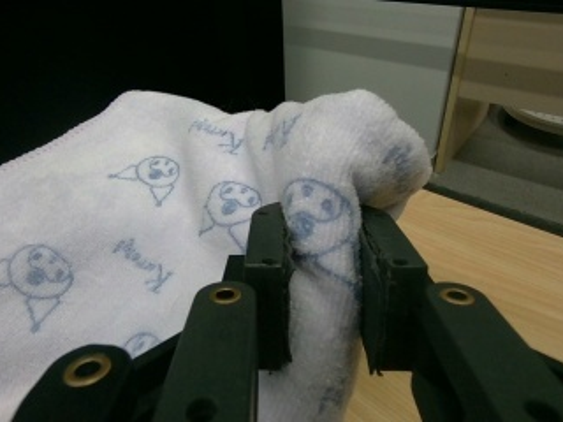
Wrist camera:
Operator: In this image, which is closer: the towel at pixel x=132, y=229 or pixel x=551, y=215? Return JSON.
Robot: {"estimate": "towel at pixel x=132, y=229"}
Operator: How far off is pixel x=122, y=167 from whoever took this picture, in centimetres? Return JSON.
Robot: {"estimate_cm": 15.2}
Operator: Work out how far pixel x=234, y=350 is from the camera's viewpoint. (Unit: centimetres) Return JSON.
Robot: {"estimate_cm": 5.7}
Operator: More than 9 cm between the camera and pixel x=435, y=324? Return JSON.
Robot: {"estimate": false}
